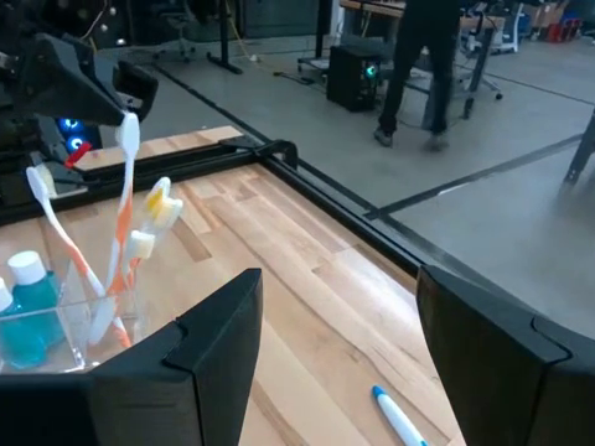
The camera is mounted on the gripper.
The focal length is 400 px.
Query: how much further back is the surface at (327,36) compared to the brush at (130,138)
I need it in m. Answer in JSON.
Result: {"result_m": 4.646}
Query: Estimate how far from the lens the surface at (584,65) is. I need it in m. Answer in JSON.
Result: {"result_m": 4.878}
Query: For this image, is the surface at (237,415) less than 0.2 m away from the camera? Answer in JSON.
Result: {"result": true}
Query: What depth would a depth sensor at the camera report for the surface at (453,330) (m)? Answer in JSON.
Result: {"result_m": 0.091}
